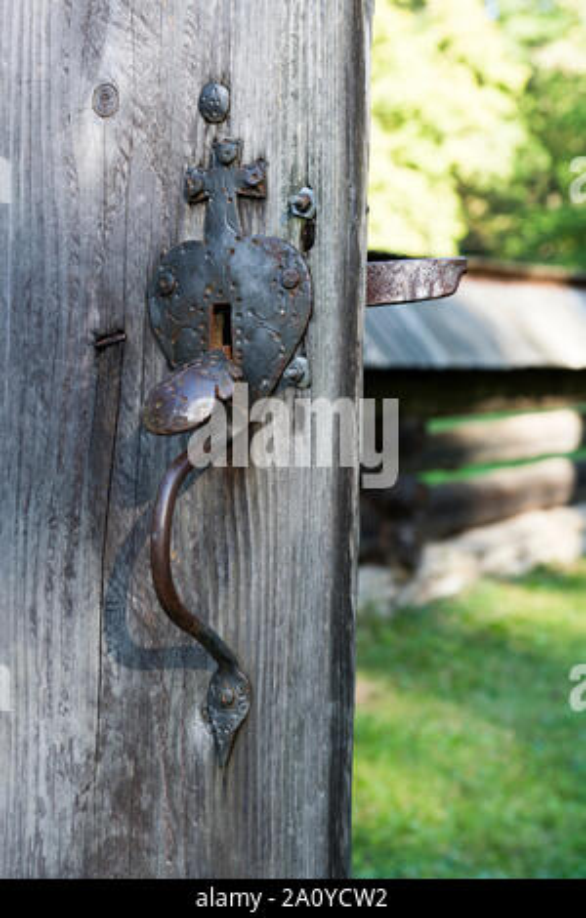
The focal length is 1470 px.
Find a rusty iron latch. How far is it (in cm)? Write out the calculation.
Pixel: (237, 342)
Edge pixels: (219, 758), (225, 90)
Span in pixels = √((225 − 219)² + (758 − 90)²) = 668 px
Real span ≈ 35.1 cm
Distance from the camera = focal length × real span / span in pixels = 1470 × 35.1 / 668 = 77.2 cm
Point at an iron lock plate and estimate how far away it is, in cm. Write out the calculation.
Pixel: (231, 282)
Edge pixels: (217, 143), (252, 397)
Span in pixels = √((252 − 217)² + (397 − 143)²) = 256 px
Real span ≈ 13.5 cm
Distance from the camera = focal length × real span / span in pixels = 1470 × 13.5 / 256 = 77.5 cm
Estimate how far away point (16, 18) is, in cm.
81.2
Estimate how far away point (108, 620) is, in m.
0.810
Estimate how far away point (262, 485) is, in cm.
79.2
